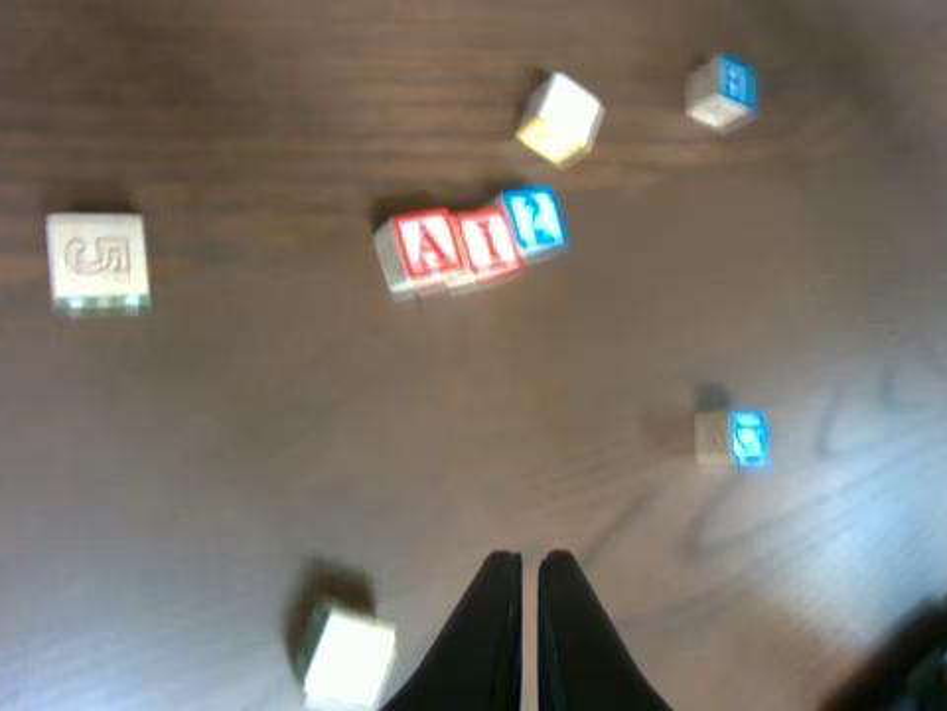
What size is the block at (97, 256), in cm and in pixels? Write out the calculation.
Real size ≈ 3.6 cm
Edge pixels: (96, 214), (100, 313)
Apparent size = √((100 − 96)² + (313 − 214)²) = 99 px
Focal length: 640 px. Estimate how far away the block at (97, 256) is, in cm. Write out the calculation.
Depth = focal length × real size / apparent size = 640 × 3.6 / 99 = 23.3 cm
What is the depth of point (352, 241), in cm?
31.0
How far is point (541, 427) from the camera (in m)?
0.351
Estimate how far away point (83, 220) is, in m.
0.232
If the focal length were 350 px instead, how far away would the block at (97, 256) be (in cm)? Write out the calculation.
Depth = focal length × real size / apparent size = 350 × 3.6 / 99 = 12.7 cm
